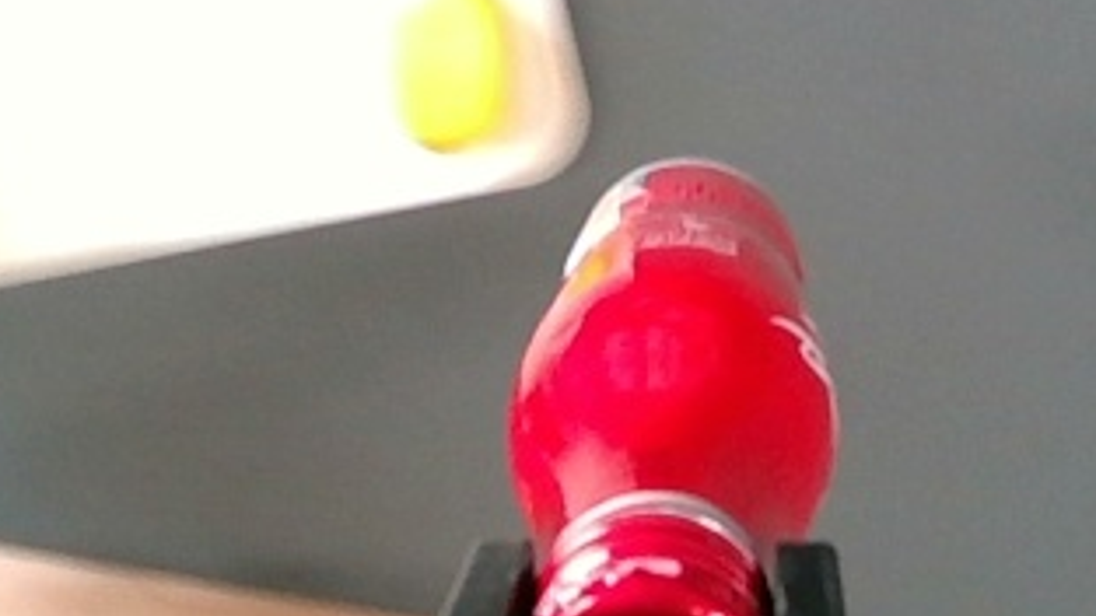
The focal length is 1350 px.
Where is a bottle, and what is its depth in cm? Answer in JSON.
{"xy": [677, 397], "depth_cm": 17.5}
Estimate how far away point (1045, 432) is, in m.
0.614
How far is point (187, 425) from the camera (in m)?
0.613
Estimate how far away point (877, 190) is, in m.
0.585
